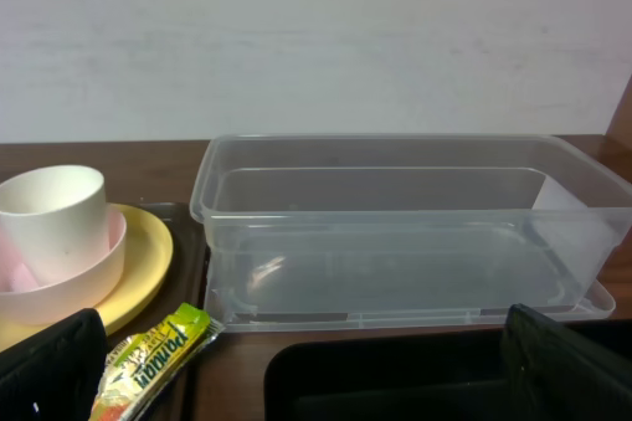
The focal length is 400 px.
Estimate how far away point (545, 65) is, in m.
0.584
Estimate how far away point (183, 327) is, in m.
0.268
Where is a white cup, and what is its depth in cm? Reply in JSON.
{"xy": [63, 215], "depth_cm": 28.3}
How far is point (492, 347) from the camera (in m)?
0.250
